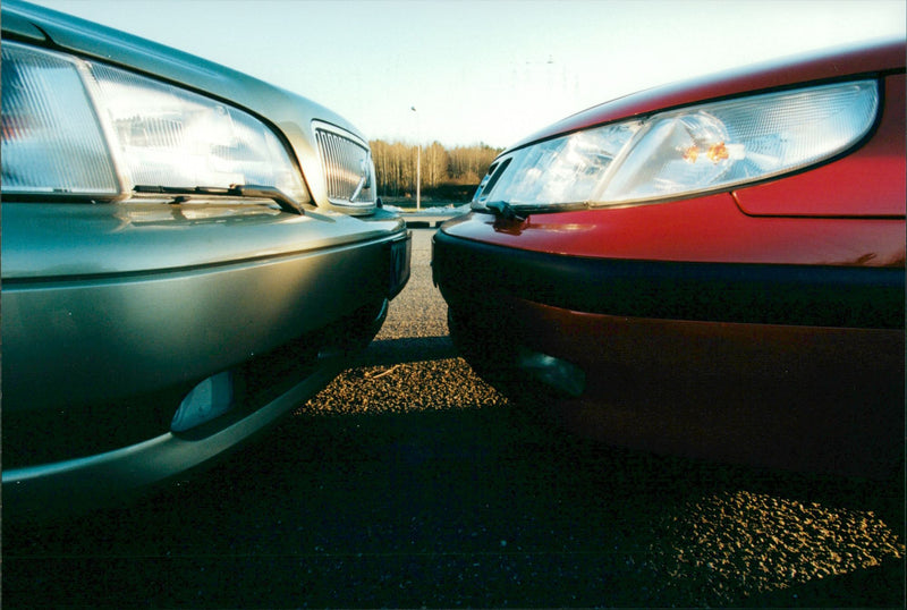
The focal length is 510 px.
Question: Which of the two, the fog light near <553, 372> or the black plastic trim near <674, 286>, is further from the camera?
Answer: fog light

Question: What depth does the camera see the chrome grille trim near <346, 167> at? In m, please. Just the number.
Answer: 1.248

